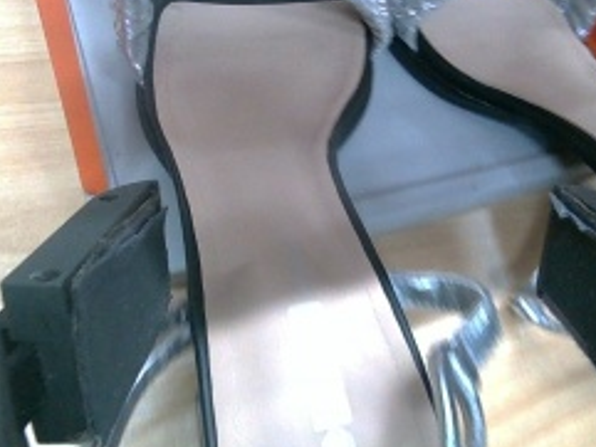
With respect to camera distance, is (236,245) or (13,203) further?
(13,203)

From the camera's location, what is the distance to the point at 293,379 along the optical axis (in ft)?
0.384

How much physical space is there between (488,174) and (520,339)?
64mm

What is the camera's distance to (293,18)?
0.201 meters

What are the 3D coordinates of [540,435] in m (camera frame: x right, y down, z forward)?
(0.082, 0.072, 0.176)

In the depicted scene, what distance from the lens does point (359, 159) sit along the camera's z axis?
19.8cm

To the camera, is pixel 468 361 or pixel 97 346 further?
pixel 468 361

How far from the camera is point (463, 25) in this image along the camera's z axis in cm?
22.2

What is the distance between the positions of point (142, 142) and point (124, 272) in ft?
0.338

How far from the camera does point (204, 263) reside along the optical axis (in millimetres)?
130

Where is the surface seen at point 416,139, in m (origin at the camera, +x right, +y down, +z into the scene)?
(0.047, -0.033, 0.209)

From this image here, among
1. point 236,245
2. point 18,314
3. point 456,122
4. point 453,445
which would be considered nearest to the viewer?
point 18,314

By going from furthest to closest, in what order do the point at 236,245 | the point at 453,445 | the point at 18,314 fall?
the point at 236,245
the point at 453,445
the point at 18,314

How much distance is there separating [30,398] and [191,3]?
0.517 feet

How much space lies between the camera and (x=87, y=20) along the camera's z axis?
0.641ft

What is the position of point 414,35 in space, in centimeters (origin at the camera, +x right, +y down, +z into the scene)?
(4.7, -7.6, 21.5)

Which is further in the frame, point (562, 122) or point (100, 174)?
point (562, 122)

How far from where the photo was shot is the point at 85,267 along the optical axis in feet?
0.250

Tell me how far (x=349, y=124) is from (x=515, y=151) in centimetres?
7.6

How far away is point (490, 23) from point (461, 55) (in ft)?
0.089

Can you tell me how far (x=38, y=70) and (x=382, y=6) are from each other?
12.6cm

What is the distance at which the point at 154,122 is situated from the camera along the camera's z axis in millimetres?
166

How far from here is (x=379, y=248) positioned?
19.3cm
